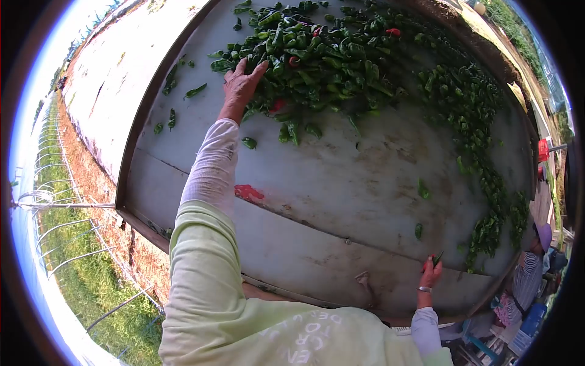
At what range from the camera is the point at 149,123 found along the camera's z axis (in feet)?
1.501

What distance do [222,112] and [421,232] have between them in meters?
0.571

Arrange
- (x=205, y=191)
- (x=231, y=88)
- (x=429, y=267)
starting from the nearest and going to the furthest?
(x=205, y=191), (x=231, y=88), (x=429, y=267)

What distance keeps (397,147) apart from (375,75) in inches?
7.59

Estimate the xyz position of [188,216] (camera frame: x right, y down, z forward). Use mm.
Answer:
(-140, 43, 216)

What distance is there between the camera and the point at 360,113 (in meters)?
0.417

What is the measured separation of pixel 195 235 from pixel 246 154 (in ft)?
0.902

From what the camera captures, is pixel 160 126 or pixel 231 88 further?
pixel 160 126

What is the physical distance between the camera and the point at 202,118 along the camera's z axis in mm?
444

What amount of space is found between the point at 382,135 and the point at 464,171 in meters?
0.332

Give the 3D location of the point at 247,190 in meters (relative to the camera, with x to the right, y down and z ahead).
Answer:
(-0.114, 0.017, 0.447)

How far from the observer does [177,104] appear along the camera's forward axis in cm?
44.4

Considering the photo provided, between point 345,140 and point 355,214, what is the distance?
0.181 meters

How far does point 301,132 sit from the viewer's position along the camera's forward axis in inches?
17.11

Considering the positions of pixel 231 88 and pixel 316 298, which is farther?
pixel 316 298

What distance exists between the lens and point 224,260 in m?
0.199

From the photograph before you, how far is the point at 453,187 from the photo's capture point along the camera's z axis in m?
0.423

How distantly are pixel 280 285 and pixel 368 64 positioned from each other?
589mm

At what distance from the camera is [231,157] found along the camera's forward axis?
0.296 m

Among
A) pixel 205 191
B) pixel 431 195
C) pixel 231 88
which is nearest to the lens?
pixel 205 191

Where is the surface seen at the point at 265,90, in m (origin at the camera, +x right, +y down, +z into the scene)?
(-0.064, -0.210, 0.379)

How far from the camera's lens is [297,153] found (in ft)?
1.435
